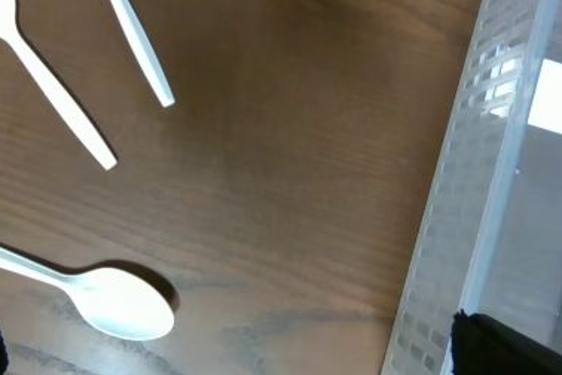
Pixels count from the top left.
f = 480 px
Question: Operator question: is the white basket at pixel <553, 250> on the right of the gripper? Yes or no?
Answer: Yes

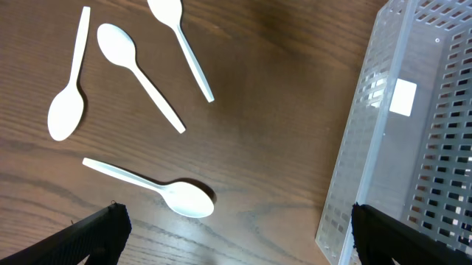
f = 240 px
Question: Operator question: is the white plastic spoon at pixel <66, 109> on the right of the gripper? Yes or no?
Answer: No

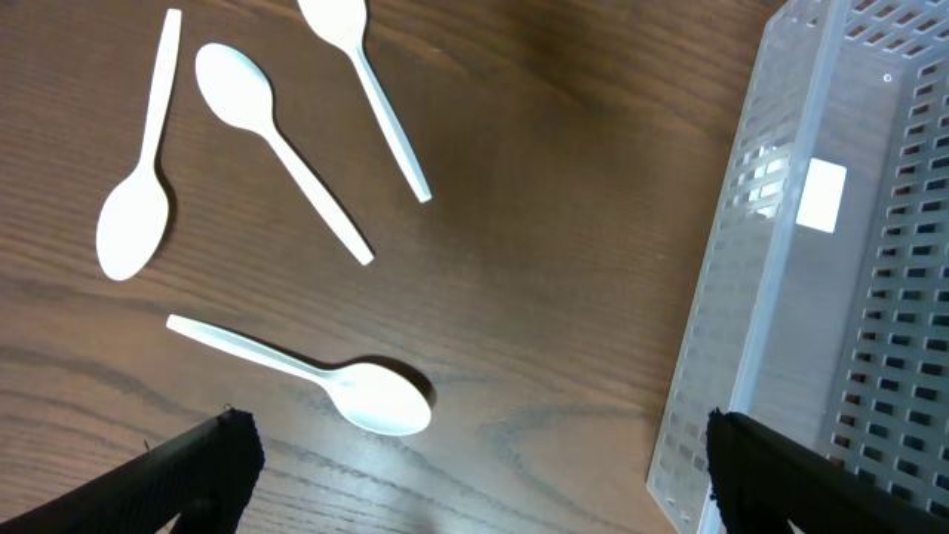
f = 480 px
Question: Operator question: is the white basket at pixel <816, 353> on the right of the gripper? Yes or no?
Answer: Yes

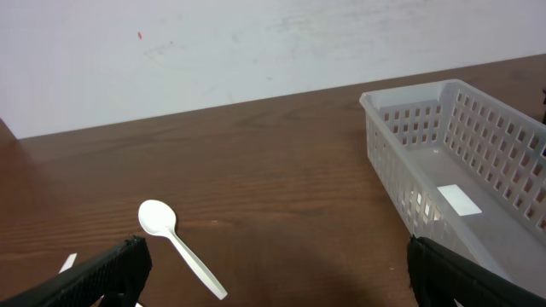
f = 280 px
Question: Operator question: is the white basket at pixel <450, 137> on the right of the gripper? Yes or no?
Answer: Yes

